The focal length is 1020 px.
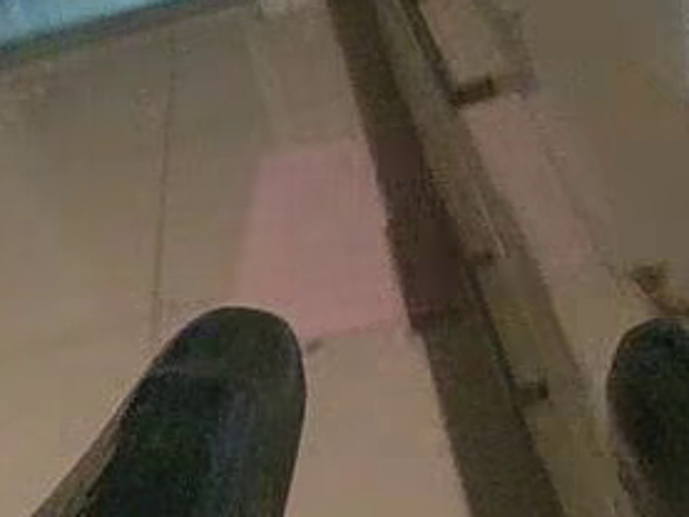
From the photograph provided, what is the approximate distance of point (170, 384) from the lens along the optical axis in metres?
0.08

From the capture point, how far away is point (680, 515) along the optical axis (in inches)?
3.41

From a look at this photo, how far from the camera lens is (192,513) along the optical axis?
66 mm

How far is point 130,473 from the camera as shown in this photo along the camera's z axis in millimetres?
70

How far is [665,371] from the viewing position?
3.60 inches

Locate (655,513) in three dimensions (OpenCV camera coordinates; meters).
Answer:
(0.029, 0.024, 0.095)

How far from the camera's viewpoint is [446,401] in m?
1.14

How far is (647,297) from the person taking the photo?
1.083 ft

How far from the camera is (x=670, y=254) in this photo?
11.46 inches

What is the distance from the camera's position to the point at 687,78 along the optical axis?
201 millimetres
